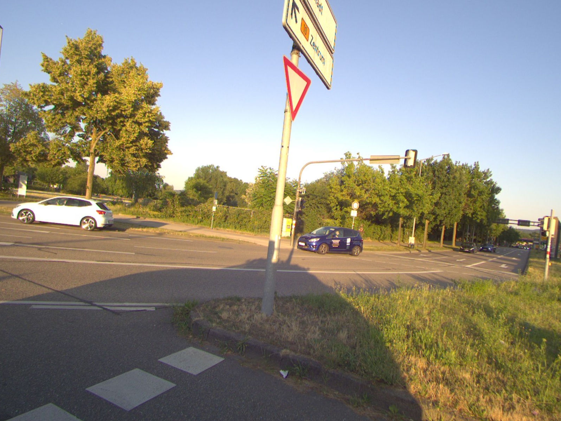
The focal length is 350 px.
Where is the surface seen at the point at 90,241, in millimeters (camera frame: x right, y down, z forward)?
(-6695, 1063, 12337)

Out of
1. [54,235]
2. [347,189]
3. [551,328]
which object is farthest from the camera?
[347,189]

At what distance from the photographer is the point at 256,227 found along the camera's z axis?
29.9m

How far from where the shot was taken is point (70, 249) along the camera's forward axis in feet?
32.5

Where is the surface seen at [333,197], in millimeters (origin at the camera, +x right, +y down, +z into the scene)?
(5732, -1312, 37014)

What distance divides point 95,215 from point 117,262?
873 cm

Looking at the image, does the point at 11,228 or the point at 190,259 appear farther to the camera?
the point at 11,228

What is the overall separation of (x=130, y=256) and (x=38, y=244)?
2.66 m

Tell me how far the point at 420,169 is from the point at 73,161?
3492cm

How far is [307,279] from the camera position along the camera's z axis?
9606mm

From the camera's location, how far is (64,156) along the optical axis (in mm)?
20136

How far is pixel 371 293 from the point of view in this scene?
8357 mm

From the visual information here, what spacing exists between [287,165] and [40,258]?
6.59 metres

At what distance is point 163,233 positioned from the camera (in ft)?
62.0

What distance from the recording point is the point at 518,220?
7362 centimetres

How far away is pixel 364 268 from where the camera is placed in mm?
14390

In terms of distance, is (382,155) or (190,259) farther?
(382,155)

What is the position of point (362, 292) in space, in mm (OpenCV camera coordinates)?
(2020, 1939, 8446)

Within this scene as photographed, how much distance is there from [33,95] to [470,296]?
72.1 ft

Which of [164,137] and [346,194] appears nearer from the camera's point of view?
[164,137]

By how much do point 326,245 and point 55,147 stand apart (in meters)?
16.1

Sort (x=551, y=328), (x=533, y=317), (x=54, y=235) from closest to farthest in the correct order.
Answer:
(x=551, y=328)
(x=533, y=317)
(x=54, y=235)

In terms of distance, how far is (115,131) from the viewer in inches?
796
